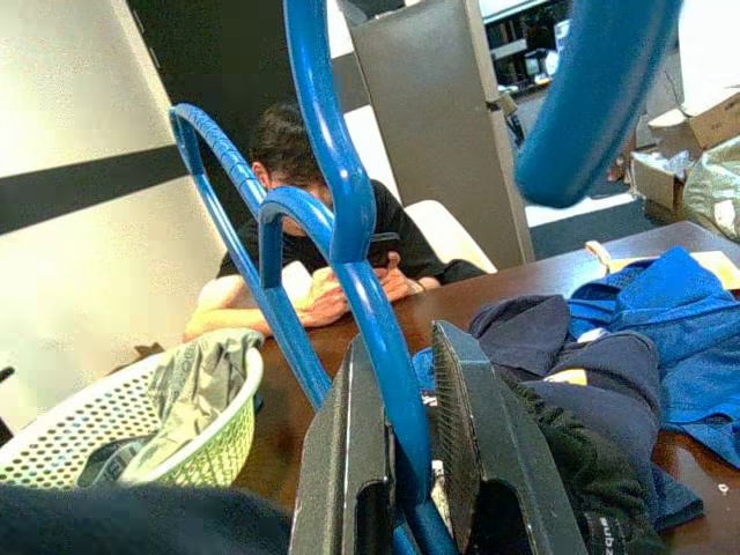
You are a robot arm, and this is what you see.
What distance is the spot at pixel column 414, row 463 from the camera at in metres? roughly 0.077 m
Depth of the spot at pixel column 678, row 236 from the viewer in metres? roughly 0.633 m
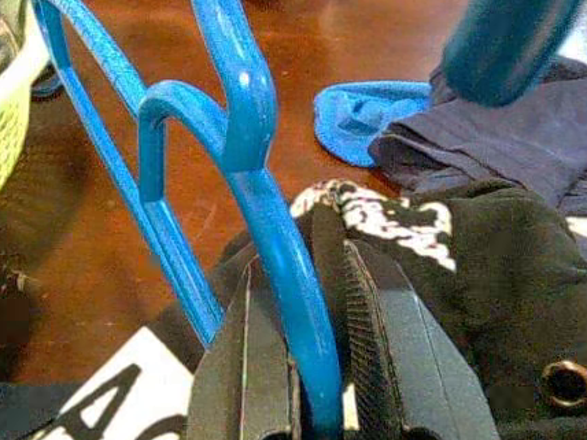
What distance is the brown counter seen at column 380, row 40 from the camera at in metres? roughly 0.485 m
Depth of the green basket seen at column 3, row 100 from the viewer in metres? roughly 0.266 m
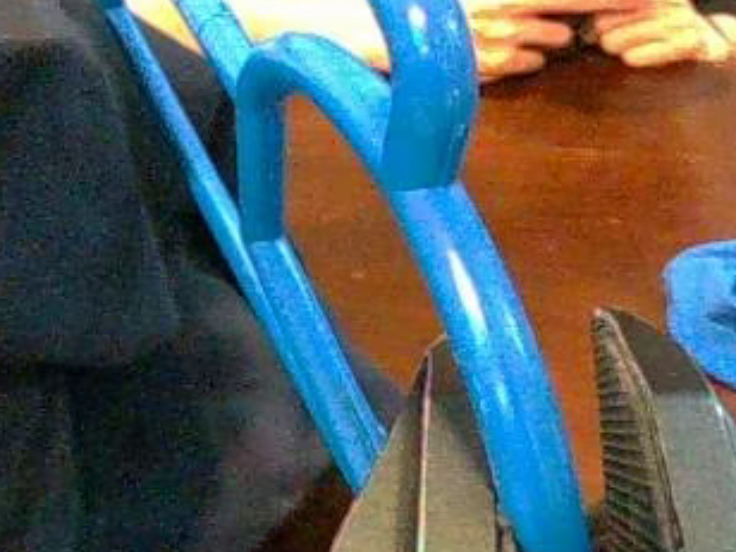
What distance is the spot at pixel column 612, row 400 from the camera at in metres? roughly 0.096 m
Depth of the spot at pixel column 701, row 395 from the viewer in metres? roughly 0.086 m
